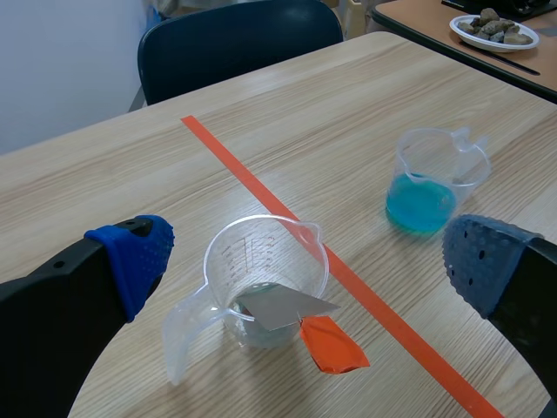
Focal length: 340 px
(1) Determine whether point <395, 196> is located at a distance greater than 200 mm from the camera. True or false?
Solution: true
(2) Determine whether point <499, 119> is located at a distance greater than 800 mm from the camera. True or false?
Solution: false
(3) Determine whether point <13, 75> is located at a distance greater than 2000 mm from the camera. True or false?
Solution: false
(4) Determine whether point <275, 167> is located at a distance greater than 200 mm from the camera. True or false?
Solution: true
